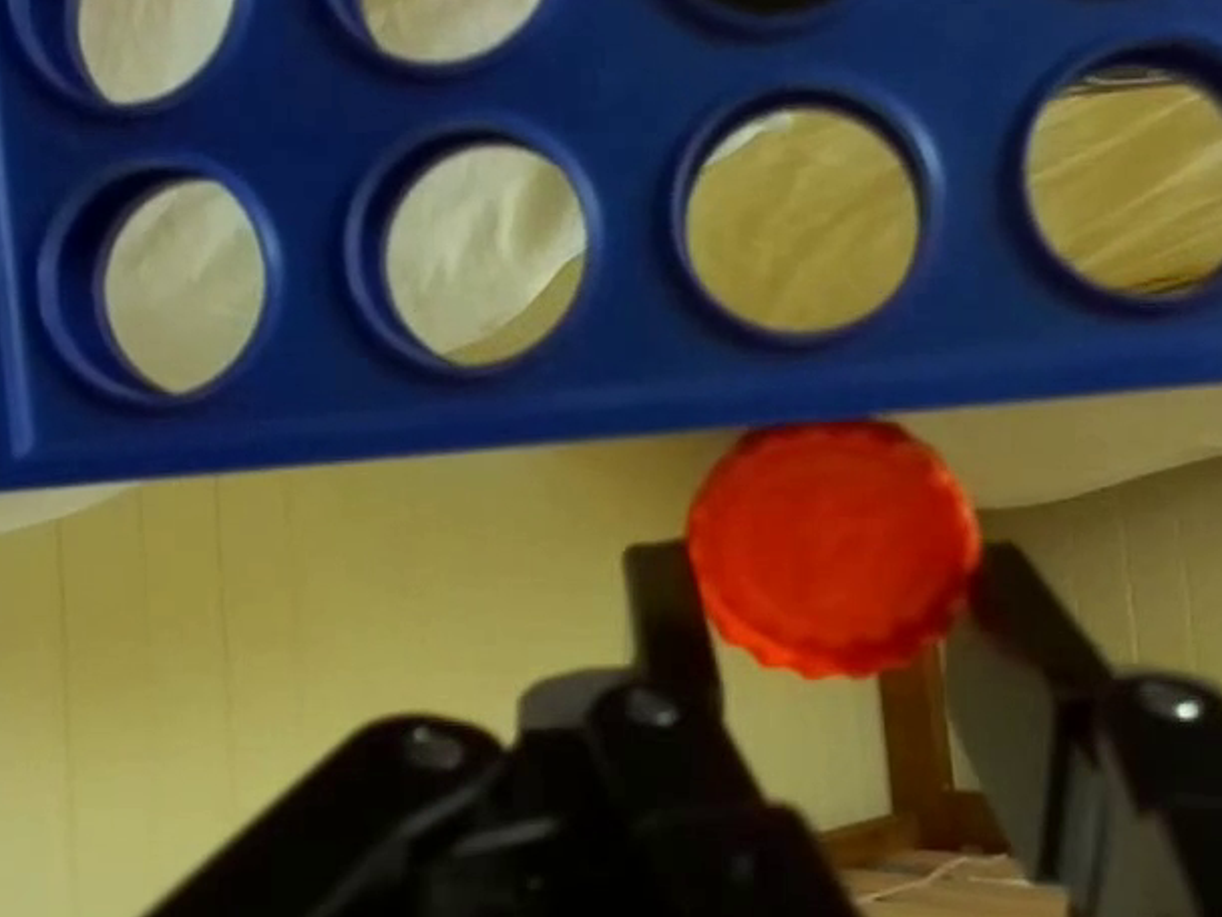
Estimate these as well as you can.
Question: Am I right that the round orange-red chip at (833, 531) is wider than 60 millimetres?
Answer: no

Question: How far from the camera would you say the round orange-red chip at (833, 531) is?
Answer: 15.7 centimetres

